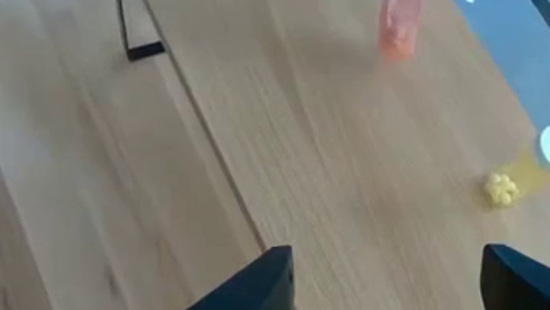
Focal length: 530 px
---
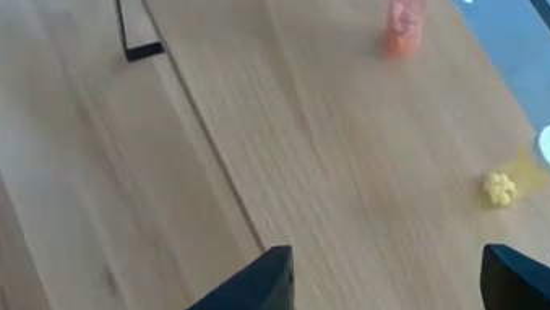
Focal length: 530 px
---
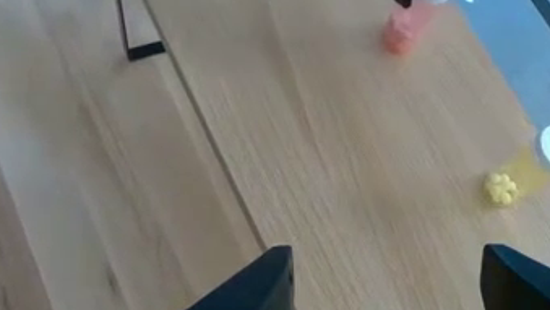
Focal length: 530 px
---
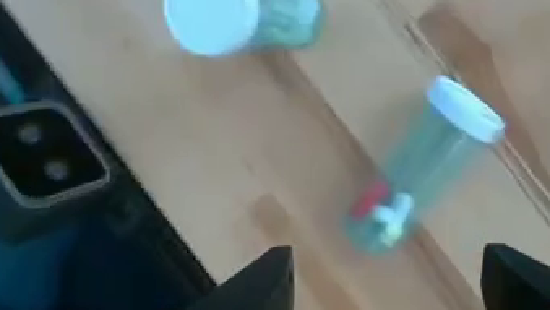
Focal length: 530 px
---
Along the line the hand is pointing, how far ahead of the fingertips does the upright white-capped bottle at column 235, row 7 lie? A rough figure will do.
50 millimeters
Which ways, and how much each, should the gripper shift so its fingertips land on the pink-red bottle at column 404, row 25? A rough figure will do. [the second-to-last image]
25 millimeters right, then 29 millimeters up, then 237 millimeters forward
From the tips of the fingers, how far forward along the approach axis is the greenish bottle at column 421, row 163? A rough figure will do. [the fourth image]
77 millimeters
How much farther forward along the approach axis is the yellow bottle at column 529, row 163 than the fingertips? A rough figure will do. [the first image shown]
172 millimeters
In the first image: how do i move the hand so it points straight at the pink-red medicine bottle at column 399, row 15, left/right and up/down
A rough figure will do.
21 millimeters right, then 36 millimeters up
